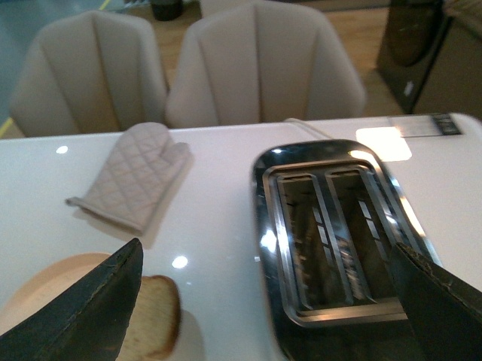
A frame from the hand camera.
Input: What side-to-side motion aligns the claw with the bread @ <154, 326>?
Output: left: 11.1 cm
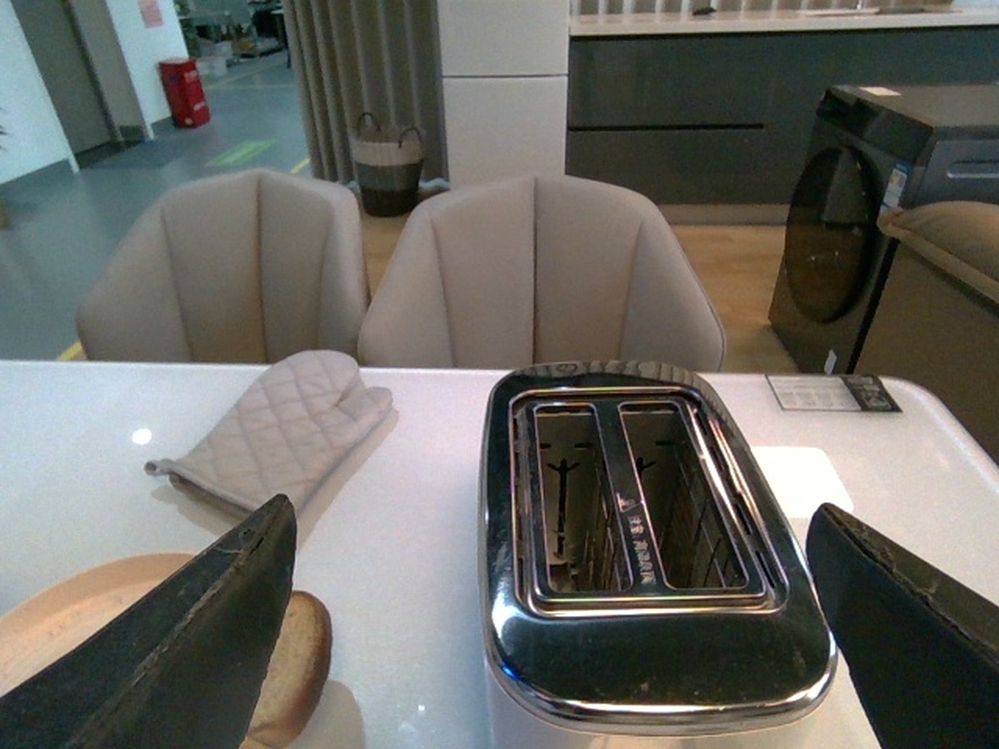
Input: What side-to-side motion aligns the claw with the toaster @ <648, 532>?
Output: right: 6.5 cm
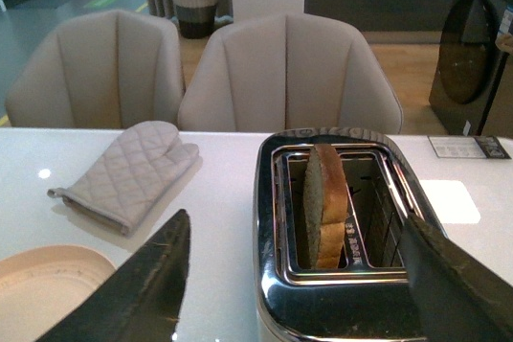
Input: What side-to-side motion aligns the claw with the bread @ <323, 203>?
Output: right: 3.7 cm
